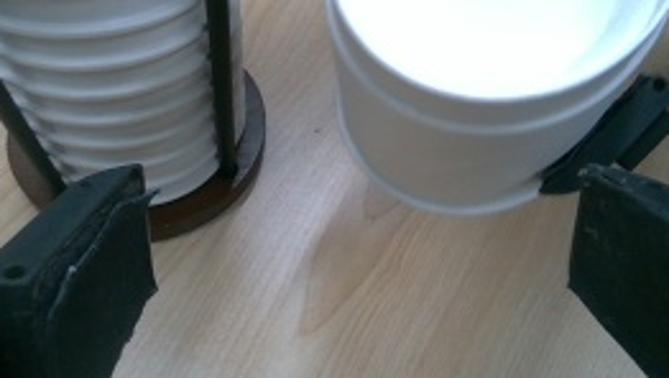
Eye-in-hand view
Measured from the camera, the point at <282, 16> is 29 centimeters away.
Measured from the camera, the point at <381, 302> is 22 centimeters away.
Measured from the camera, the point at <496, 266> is 23 centimeters away.
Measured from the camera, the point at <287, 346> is 20 centimeters away.
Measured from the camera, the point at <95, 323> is 8 centimeters away.
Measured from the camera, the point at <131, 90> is 16 centimeters away.
